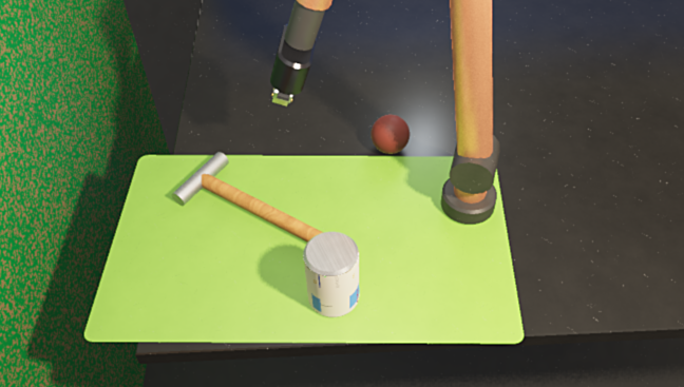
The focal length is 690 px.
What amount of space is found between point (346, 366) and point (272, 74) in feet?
3.38

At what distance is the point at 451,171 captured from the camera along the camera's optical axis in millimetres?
1009

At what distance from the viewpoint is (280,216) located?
3.507 feet

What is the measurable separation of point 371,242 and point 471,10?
1.310ft

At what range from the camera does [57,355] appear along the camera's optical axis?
1.27m

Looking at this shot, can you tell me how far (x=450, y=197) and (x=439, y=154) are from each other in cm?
13.6

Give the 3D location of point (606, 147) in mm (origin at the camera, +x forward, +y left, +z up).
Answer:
(1188, -464, 81)

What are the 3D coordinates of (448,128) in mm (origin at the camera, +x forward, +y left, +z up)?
(1230, -191, 118)

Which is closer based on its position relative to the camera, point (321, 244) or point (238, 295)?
point (321, 244)

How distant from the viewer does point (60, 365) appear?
1278 millimetres

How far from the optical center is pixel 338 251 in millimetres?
915

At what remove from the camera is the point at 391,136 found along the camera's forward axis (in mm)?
1141

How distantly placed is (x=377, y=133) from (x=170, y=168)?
35.6 centimetres

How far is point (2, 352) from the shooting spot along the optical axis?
1.07 m

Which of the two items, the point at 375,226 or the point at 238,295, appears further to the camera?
the point at 375,226

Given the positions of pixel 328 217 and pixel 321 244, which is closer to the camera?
pixel 321 244

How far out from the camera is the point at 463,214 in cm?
105.9
